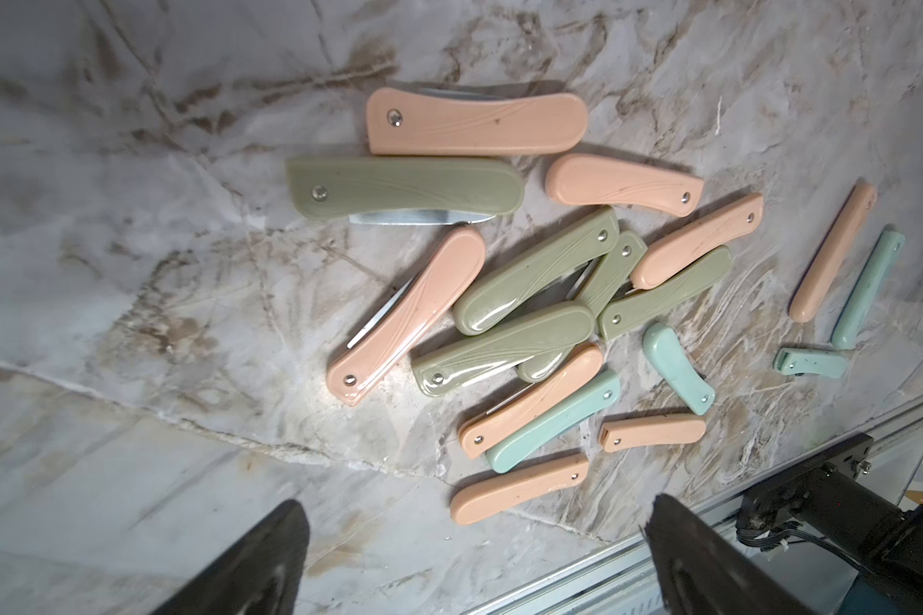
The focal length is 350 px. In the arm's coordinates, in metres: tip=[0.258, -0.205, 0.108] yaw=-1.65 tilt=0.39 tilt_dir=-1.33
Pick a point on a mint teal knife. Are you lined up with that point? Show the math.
Mint teal knife: at (595, 397)
Going straight down, the gripper lands at: (413, 368)
Error right in the image ≈ 0.113 m
Error up in the image ≈ -0.040 m
Image right, in the arm's axes = (cos(yaw), sin(yaw)) = (cos(-1.65), sin(-1.65)) = (-0.079, -0.997)
Image up, in the arm's axes = (-sin(yaw), cos(yaw)) = (0.997, -0.079)
Move = error right · image right + error up · image up = 0.113 · (-0.079, -0.997) + (-0.040) · (0.997, -0.079) = (-0.049, -0.110) m
New position = tip + move = (0.258, -0.205) + (-0.049, -0.110) = (0.209, -0.315) m
Length of the move = √((-0.049)² + (-0.110)²) = 0.120 m
Lined up (within 0.02 m)? 0.120 ≥ 0.02, so no
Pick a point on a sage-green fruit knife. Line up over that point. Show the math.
Sage-green fruit knife: at (382, 190)
Going straight down, the gripper lands at: (413, 368)
Error right in the image ≈ -0.008 m
Error up in the image ≈ 0.078 m
Image right, in the arm's axes = (cos(yaw), sin(yaw)) = (cos(-1.65), sin(-1.65)) = (-0.079, -0.997)
Image up, in the arm's axes = (-sin(yaw), cos(yaw)) = (0.997, -0.079)
Move = error right · image right + error up · image up = -0.008 · (-0.079, -0.997) + 0.078 · (0.997, -0.079) = (0.078, 0.002) m
New position = tip + move = (0.258, -0.205) + (0.078, 0.002) = (0.336, -0.203) m
Length of the move = √(0.078² + 0.002²) = 0.078 m
Lined up before moving (within 0.02 m)? 0.078 ≥ 0.02, so no
